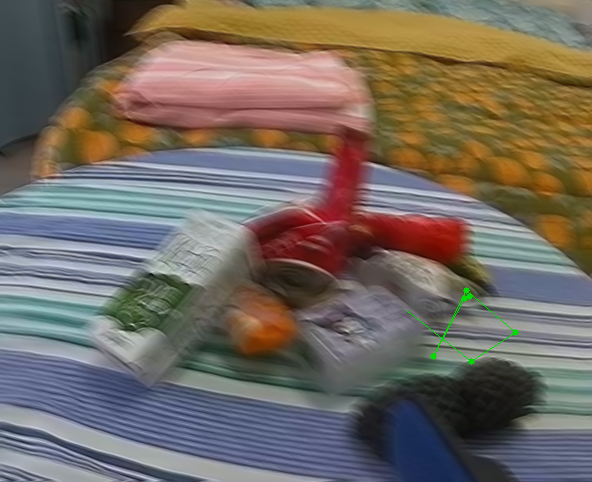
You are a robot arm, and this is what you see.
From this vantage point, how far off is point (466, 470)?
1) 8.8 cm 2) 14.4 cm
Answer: 1
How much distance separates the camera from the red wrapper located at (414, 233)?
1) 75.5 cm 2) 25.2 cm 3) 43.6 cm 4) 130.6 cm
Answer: 3
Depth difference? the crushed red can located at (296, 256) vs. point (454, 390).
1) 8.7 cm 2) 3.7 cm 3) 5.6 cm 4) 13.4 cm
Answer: 3
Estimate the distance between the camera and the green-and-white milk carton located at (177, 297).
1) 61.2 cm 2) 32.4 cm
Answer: 2
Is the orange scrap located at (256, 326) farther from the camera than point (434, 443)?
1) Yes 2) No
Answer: 1
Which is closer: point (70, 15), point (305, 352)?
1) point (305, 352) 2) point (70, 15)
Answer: 1
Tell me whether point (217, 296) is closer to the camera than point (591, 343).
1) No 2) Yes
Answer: 2
